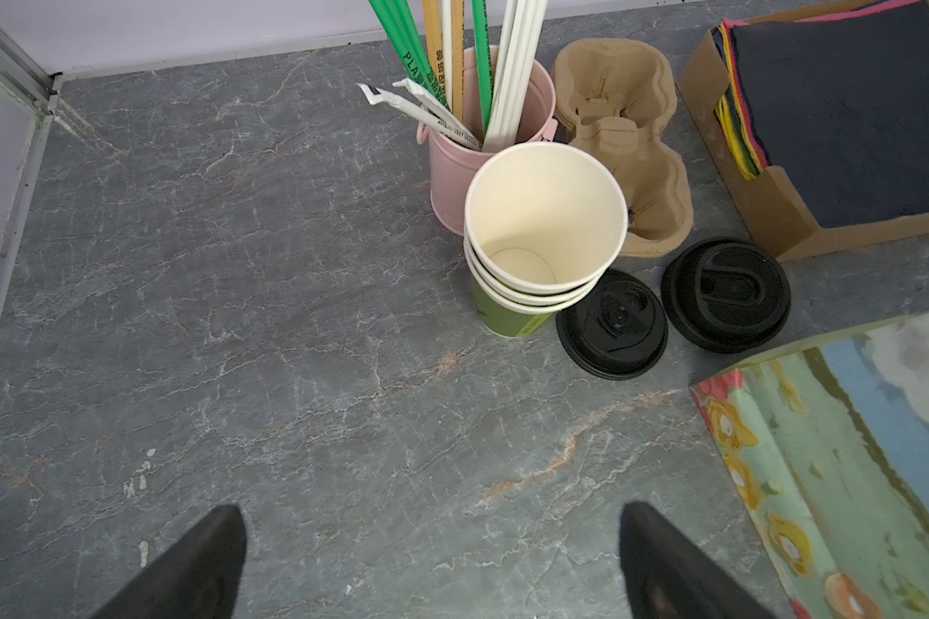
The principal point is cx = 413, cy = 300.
(1) Vector, fingertips to the brown cup carrier, camera axes x right, y down, z forward, centimeters.
Solution: (18.6, -25.6, 30.7)
(2) What would the camera-frame (x right, y down, z forward) coordinates of the black lid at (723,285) be, in centimeters, if you shifted the origin to the gripper's fingertips?
Solution: (24.2, -6.1, 23.3)
